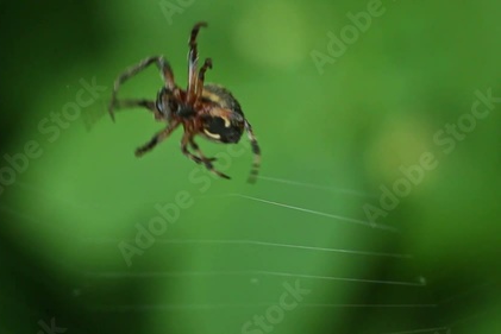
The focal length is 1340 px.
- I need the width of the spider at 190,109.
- 1.4 cm, roughly.
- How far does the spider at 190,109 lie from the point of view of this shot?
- That's 12.6 cm.
